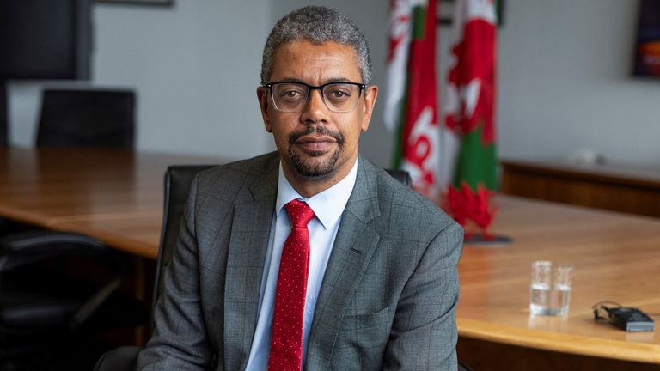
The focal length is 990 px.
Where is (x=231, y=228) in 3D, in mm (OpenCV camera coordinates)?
(-192, 85, 1930)

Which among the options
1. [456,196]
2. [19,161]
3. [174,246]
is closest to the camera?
[174,246]

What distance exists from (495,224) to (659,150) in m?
2.86

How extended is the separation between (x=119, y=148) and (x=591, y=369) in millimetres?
3824

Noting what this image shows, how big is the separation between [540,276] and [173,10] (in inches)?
248

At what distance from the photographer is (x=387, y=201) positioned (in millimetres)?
1866

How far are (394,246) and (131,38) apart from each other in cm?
625

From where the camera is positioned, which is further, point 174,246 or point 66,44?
point 66,44

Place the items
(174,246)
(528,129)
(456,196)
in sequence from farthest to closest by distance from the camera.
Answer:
(528,129) → (456,196) → (174,246)

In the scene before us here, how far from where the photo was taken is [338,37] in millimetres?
1736

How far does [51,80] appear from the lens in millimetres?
6711

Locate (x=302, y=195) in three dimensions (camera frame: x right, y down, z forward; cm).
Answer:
(-5, 2, 188)

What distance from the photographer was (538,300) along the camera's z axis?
2.07m

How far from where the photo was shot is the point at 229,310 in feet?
6.07

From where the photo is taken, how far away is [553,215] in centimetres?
352

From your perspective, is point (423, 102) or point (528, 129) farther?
point (528, 129)

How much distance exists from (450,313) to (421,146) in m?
3.83

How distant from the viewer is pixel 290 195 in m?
1.89

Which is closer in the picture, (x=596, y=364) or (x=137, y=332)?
(x=596, y=364)

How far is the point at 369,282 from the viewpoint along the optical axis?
1789mm

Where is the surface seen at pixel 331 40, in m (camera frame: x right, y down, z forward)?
(0.00, -0.25, 1.73)

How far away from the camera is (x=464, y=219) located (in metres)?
3.01

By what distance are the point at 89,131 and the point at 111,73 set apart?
1897mm
